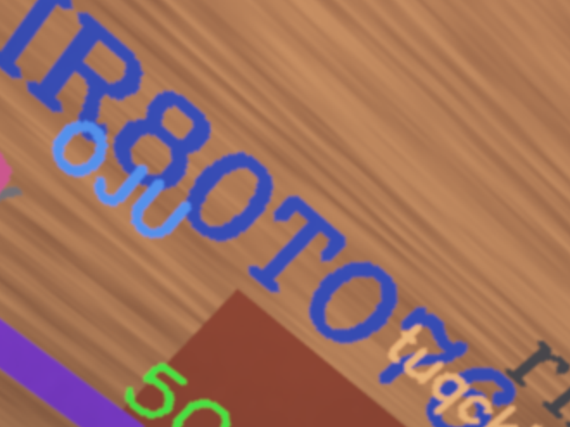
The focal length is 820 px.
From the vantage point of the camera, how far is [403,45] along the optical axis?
7.51 inches

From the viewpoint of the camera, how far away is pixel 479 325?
0.691ft

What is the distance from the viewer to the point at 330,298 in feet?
0.705

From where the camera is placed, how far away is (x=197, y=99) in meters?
0.203

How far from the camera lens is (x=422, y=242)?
0.206 m

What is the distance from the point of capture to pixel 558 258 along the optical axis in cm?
20.1

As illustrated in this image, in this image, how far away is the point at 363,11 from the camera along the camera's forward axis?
19.0 cm

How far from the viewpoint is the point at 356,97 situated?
19.7cm

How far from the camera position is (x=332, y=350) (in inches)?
8.65
